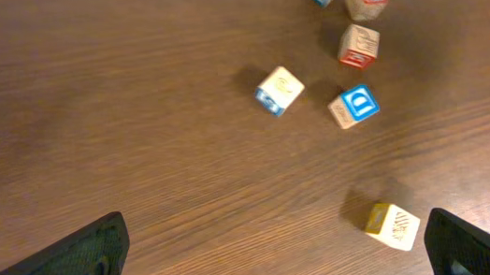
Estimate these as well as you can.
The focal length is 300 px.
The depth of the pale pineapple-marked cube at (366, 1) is 33 cm.
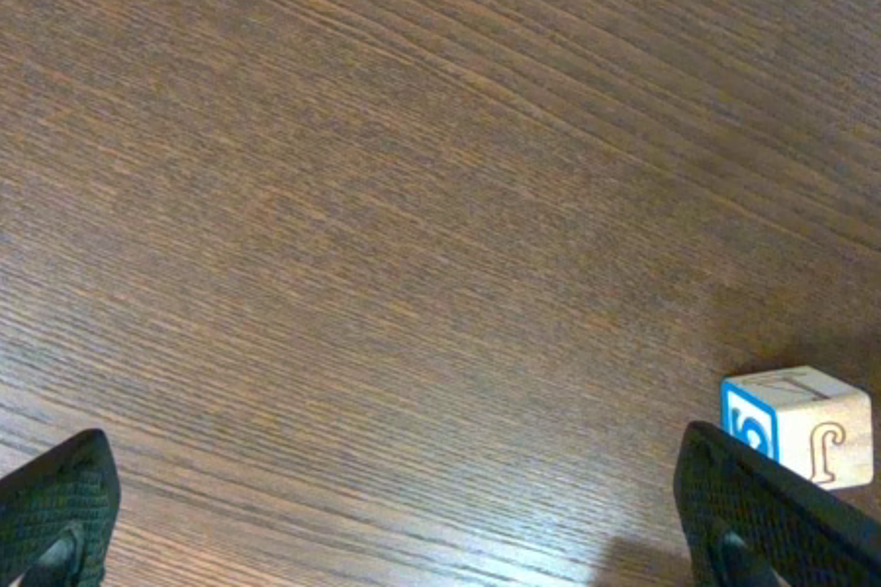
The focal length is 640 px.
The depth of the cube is 19 cm.
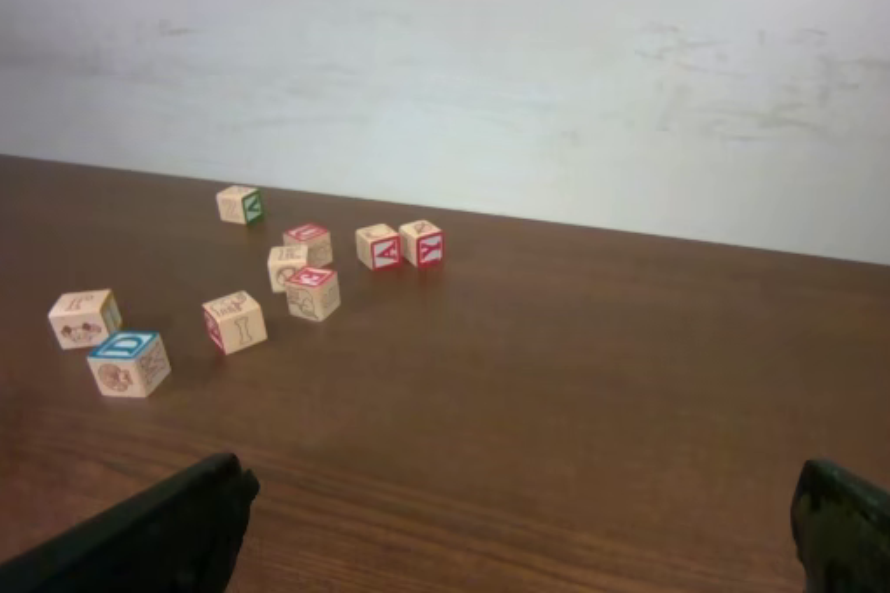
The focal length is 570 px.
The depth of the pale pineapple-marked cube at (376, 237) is 51 cm.
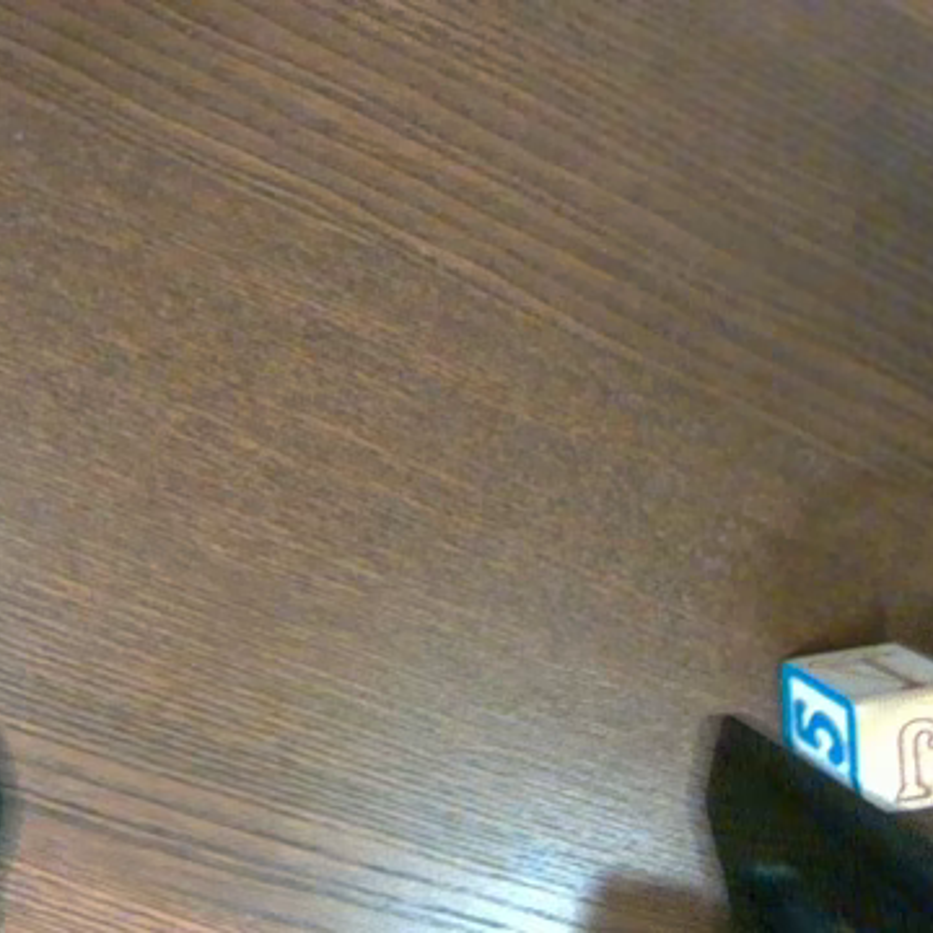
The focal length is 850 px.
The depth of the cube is 19 cm.
